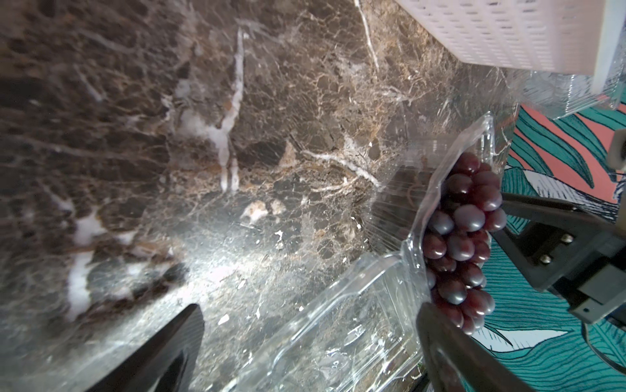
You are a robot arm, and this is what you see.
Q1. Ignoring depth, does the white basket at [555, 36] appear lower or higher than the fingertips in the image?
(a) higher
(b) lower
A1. a

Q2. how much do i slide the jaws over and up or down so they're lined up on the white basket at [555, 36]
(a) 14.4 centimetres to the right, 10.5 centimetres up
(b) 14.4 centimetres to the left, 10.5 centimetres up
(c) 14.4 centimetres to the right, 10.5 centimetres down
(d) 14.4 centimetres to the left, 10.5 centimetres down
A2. a

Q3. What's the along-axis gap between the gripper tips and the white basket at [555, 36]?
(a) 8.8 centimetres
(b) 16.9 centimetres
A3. a

